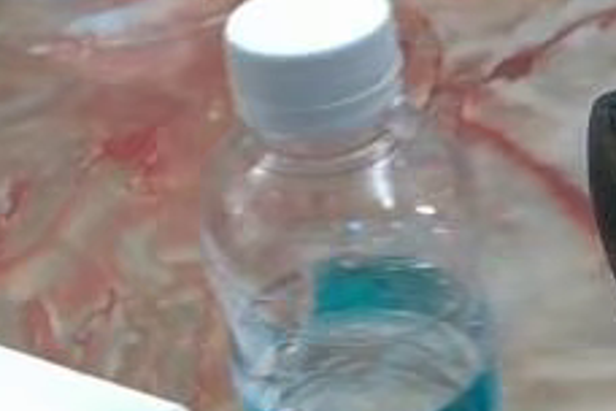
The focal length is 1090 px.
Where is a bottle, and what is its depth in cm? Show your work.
Location: (339, 228)
Opposite edges: (233, 333), (483, 289)
Size in the image = sqrt((483 - 233)^2 + (333 - 289)^2) = 254 px
Actual size: about 4.8 cm
Distance = focal length * actual size / size in the image = 1090 * 4.8 / 254 = 20.6 cm
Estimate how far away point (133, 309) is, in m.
0.345
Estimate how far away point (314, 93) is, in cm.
18.2
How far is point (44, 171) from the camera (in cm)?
43.6
